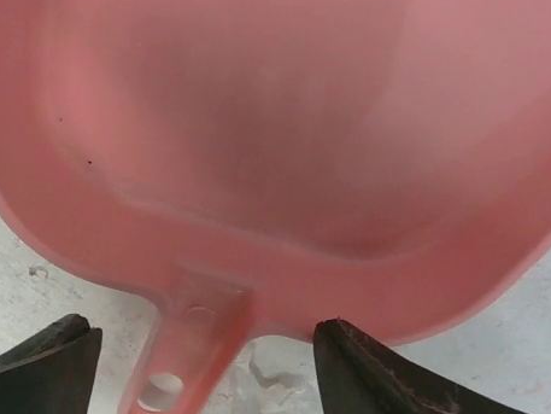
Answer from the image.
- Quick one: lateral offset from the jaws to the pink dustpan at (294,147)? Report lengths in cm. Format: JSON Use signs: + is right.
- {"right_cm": 2.7}
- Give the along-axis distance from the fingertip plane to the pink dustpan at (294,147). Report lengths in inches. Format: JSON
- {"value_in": 1.6}
